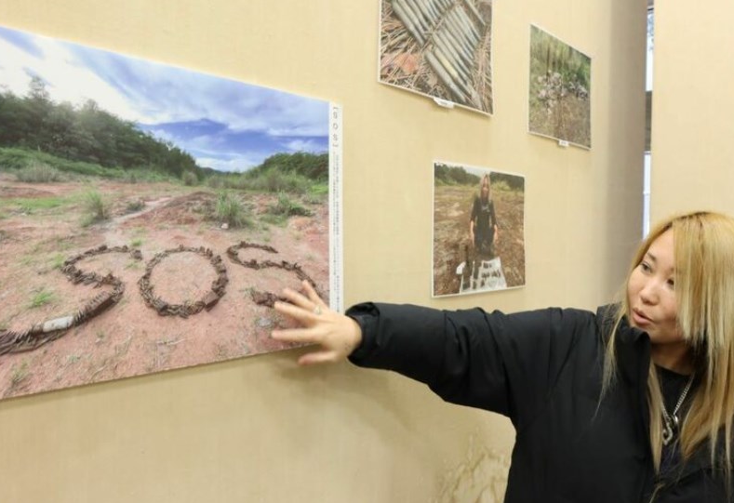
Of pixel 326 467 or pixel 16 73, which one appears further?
pixel 326 467

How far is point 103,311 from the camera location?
0.66 metres

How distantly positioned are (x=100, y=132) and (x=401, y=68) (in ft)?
1.79

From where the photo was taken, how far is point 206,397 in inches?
30.1

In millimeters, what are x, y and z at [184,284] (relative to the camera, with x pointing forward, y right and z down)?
(723, -237, 42)

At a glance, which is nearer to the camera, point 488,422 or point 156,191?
point 156,191

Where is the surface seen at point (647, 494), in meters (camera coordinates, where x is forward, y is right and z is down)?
(0.88, 0.46, 0.40)

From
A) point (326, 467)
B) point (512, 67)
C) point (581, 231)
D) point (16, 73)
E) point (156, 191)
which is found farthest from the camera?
point (581, 231)

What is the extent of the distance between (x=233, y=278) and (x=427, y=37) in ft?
1.98

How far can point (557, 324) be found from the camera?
987 mm

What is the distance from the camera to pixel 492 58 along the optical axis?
47.0 inches

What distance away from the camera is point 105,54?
647 mm

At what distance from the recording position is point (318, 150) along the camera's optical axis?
2.84ft

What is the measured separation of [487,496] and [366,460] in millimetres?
458

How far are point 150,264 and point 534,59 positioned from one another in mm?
1051

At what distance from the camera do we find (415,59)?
3.35ft

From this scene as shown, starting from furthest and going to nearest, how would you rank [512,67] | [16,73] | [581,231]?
[581,231] → [512,67] → [16,73]

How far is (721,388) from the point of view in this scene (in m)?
0.89

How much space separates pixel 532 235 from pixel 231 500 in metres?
0.92

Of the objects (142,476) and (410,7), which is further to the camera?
(410,7)

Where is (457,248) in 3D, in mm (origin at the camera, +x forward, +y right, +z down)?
(1138, 190, -6)

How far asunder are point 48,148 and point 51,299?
168mm

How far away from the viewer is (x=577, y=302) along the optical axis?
1.56m
